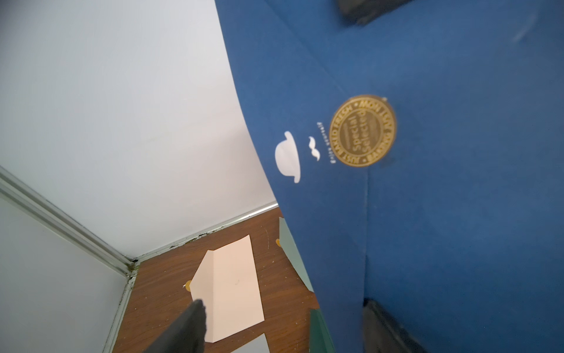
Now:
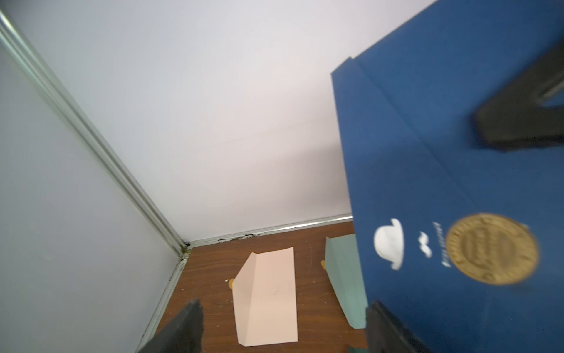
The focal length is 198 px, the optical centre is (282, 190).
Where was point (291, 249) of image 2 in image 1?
[247, 237]
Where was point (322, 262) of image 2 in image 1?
[276, 241]
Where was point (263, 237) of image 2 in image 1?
[218, 233]
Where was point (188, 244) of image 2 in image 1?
[135, 261]
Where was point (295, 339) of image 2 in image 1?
[262, 319]
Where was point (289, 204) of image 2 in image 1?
[239, 194]
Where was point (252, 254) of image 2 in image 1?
[208, 252]
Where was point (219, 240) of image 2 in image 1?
[171, 247]
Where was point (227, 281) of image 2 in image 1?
[185, 286]
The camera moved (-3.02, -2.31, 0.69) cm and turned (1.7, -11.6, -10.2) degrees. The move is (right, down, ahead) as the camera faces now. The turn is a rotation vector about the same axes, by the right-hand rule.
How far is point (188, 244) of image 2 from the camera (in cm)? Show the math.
Same point in image 1: (135, 261)
Lens distortion: small
Without the rotation = (135, 261) rotated by (-1.7, 11.6, 10.2) degrees = (180, 238)
Shift in x = 180 - 188 = -8 px, too small to triangulate
Depth ~ 68.4 cm
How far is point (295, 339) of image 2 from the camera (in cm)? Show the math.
Same point in image 1: (262, 319)
Lens distortion: small, but non-square pixels can throw off triangulation
Depth ~ 38.9 cm
